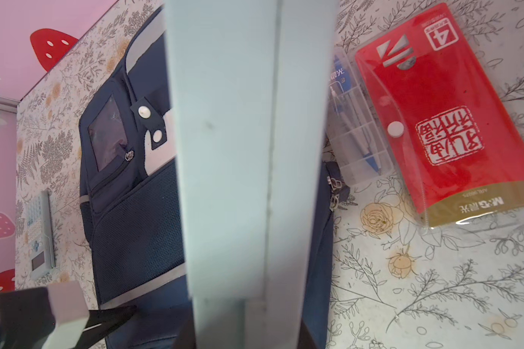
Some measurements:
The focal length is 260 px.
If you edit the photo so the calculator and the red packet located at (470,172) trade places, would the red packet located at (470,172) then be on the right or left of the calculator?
left
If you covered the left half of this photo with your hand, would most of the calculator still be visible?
no
